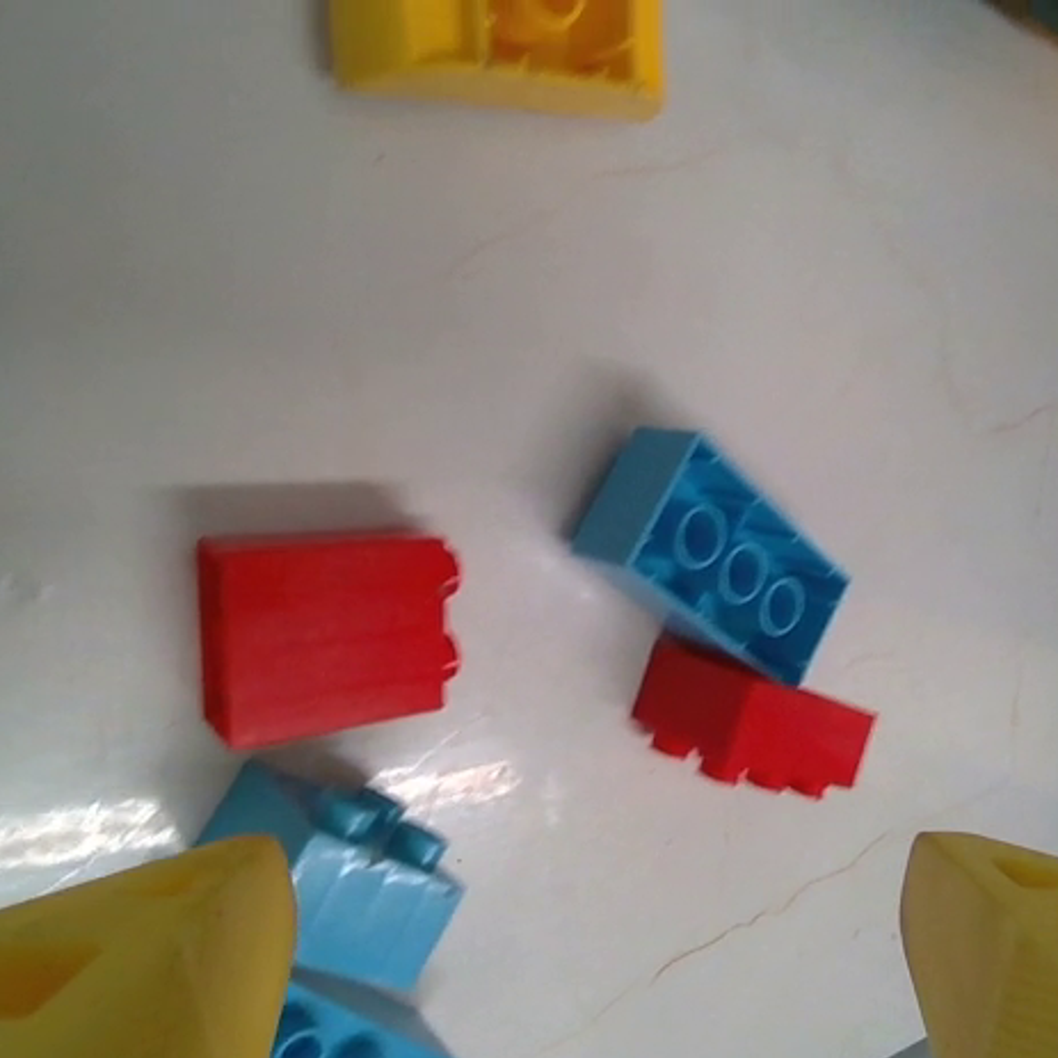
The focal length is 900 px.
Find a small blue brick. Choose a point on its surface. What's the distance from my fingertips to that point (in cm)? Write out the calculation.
Where the fingertips would meet: pixel (596, 881), depth ≈ 9.4 cm
Small blue brick: pixel (375, 892), depth ≈ 14.0 cm
Forward = object depth - fingertip depth = 14.0 - 9.4 = 4.6 cm
Right of the fingertips ≈ -3.4 cm
Down from the fingertips ≈ 1.9 cm
Total distance = sqrt(forward^2 + right^2 + down^2) = sqrt(4.6^2 + (-3.4)^2 + 1.9^2) = 6.0 cm
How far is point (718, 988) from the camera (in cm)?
24.7
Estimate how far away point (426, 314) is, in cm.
16.3
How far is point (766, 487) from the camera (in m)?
0.226
